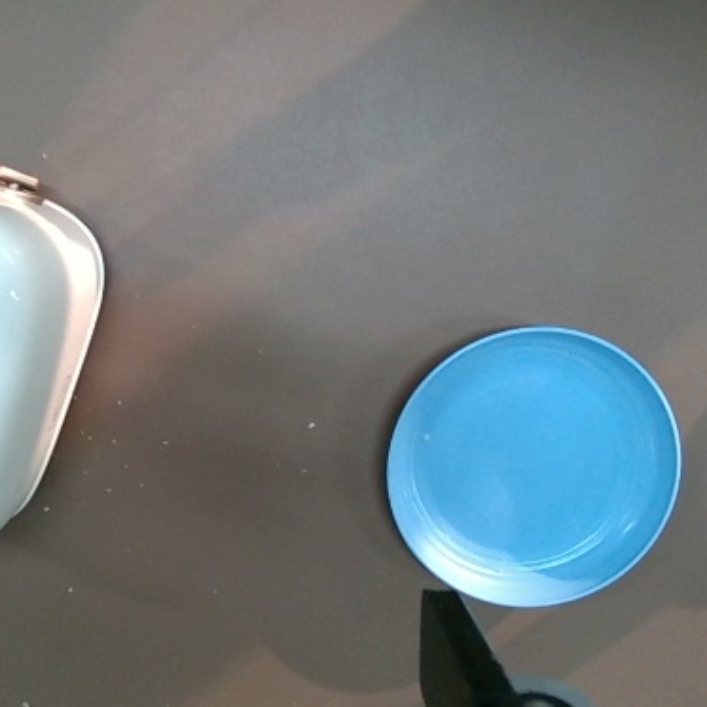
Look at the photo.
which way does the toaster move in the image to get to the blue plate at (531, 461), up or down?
Down.
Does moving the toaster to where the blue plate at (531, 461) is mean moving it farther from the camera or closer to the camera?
Farther.
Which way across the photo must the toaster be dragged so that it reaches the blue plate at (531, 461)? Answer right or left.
Right.
